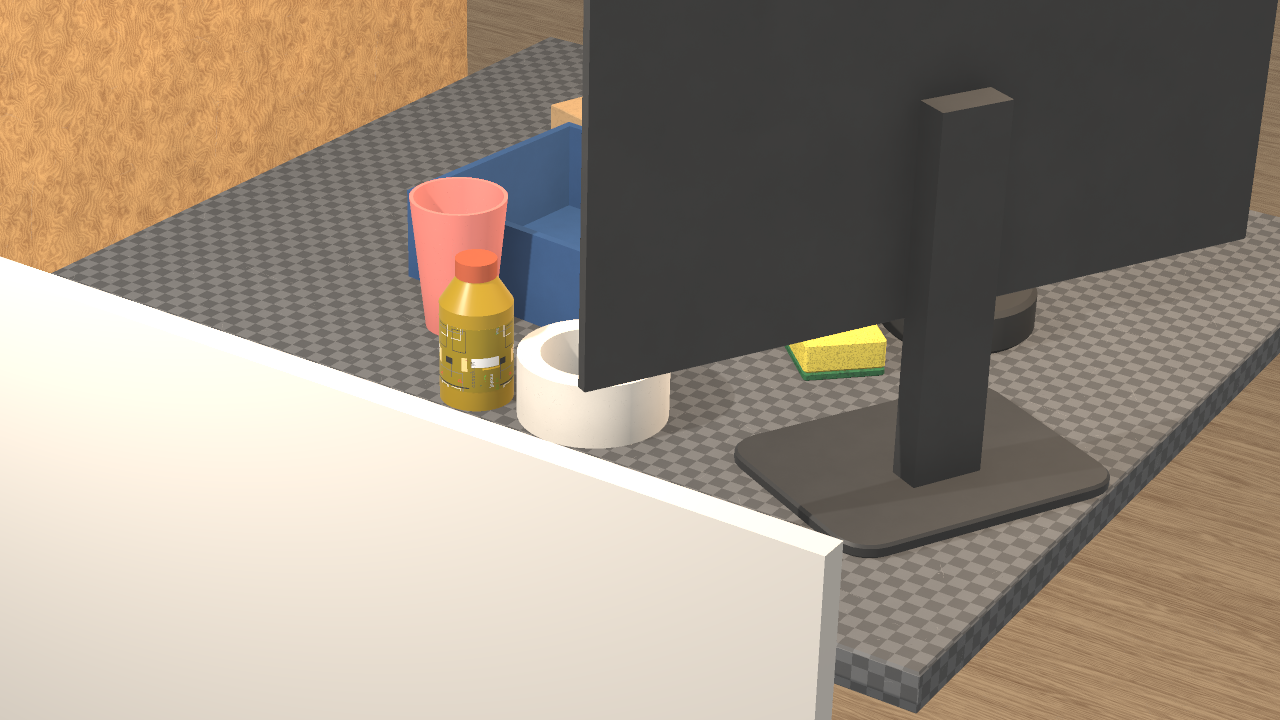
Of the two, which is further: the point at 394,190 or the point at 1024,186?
the point at 394,190

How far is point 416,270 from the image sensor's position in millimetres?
2082

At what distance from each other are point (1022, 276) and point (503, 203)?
0.402 m

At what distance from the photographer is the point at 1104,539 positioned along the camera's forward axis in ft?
10.733

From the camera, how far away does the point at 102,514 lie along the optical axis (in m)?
1.730

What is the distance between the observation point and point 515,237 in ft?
6.557

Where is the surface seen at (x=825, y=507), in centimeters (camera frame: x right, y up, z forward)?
(12.3, -9.8, 175.6)

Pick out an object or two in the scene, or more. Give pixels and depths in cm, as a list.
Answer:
- bottle (476, 335): 186.1 cm

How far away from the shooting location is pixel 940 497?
1771mm

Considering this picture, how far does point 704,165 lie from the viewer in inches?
63.73

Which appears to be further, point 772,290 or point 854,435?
point 854,435

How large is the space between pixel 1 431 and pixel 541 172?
1.893 ft

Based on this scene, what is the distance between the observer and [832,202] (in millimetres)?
1681

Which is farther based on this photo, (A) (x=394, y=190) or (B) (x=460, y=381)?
(A) (x=394, y=190)

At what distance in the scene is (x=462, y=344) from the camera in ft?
6.120

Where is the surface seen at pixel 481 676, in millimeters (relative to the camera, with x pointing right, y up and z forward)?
(-95, -190, 1587)

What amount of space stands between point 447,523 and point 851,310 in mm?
330

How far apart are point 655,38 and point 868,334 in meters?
0.449
